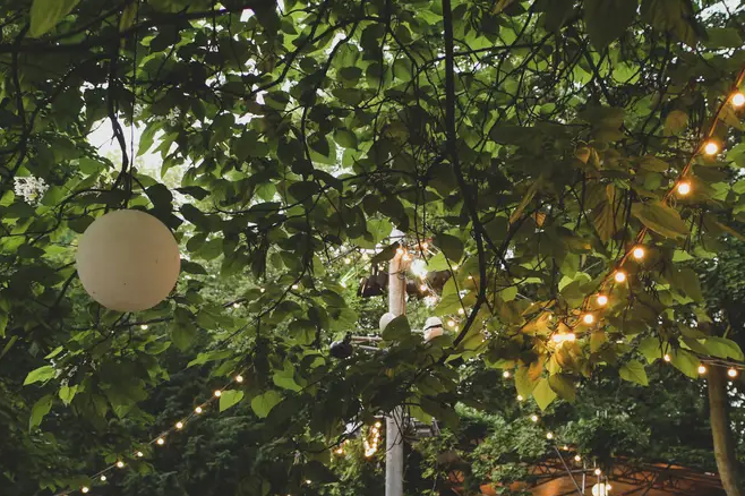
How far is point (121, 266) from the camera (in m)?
2.666
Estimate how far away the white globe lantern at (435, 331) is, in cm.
1114.8
